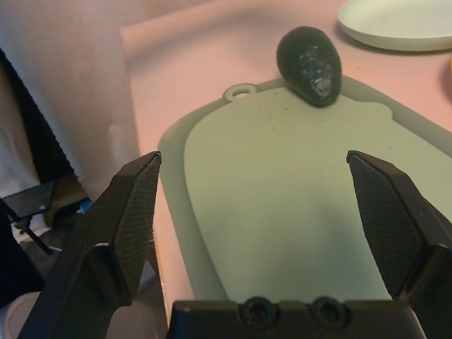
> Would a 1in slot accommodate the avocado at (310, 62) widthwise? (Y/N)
N
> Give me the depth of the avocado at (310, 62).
306mm or so.
